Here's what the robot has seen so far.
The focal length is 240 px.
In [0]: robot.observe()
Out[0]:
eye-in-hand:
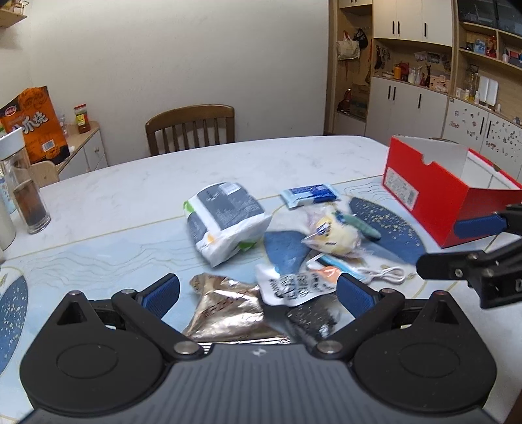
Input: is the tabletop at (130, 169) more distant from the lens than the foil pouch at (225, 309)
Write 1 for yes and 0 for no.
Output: 1
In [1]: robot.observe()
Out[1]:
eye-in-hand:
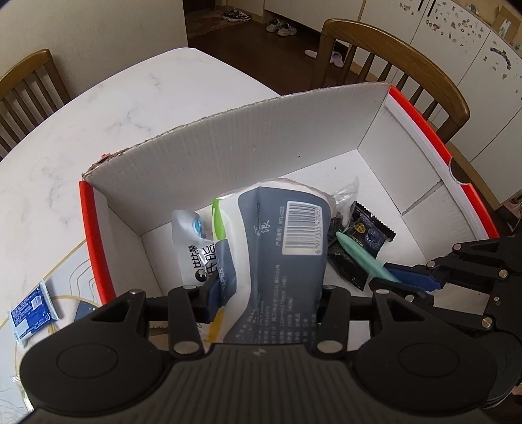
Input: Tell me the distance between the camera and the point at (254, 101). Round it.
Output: 31 cm
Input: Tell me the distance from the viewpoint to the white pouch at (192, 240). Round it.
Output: 18 cm
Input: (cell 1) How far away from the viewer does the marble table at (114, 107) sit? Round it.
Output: 30 cm
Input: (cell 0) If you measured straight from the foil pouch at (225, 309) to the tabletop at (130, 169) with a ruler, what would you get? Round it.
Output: 49 cm
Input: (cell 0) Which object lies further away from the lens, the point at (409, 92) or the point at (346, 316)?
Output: the point at (409, 92)
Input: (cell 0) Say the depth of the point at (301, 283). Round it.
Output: 22 cm
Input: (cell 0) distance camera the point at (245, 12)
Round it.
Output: 90 cm
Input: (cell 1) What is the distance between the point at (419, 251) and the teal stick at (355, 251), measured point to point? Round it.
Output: 11 cm
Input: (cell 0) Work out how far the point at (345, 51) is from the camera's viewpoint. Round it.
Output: 242 cm
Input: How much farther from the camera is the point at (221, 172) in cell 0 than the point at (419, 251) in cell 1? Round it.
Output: 27 cm
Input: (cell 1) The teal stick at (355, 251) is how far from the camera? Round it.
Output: 19 cm
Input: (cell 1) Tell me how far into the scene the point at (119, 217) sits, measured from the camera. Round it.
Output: 18 cm
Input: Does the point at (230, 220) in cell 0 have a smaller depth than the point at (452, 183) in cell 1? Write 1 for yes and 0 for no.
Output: 0
